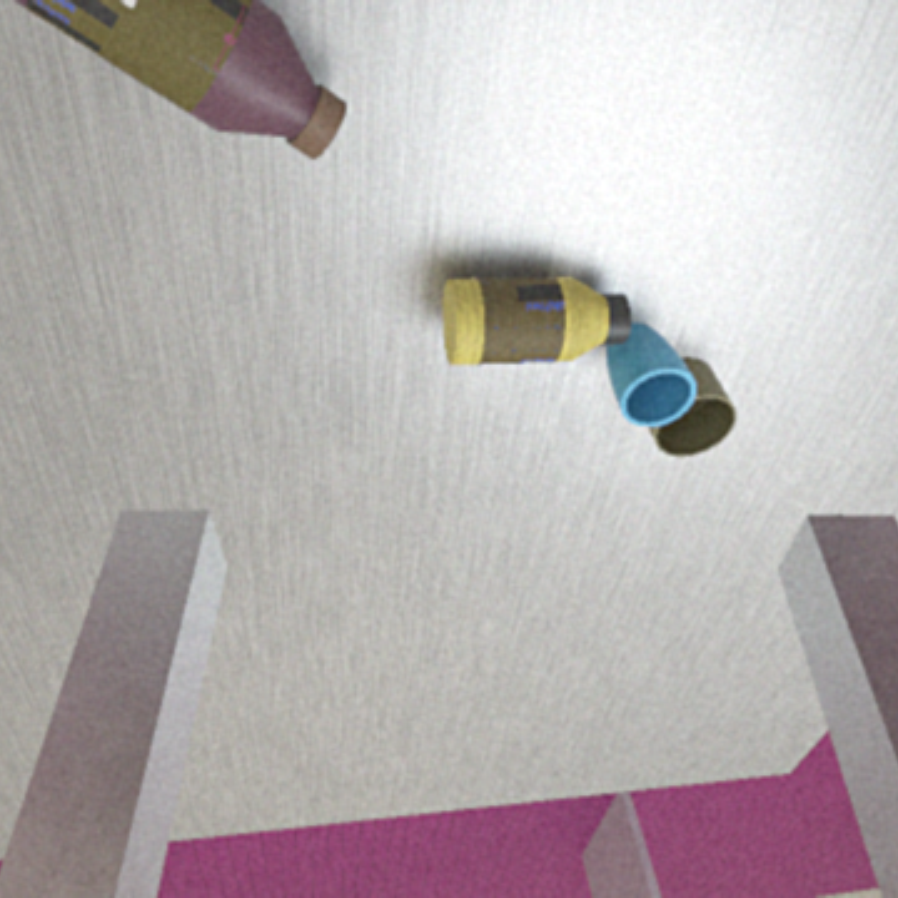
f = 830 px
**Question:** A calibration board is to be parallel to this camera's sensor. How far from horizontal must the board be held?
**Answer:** 46°

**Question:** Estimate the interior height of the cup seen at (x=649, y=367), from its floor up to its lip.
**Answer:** 5cm

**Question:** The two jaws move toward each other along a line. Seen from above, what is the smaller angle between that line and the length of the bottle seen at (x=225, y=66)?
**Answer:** 40°

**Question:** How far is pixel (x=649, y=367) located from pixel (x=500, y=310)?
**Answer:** 10cm

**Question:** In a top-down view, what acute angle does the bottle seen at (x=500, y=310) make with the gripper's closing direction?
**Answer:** 4°

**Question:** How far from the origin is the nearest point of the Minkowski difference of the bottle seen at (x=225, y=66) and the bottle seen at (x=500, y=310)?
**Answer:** 11cm

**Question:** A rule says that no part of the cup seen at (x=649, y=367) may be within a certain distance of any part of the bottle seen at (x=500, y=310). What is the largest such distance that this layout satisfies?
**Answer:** 1cm

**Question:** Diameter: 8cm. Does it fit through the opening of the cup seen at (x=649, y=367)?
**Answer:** no

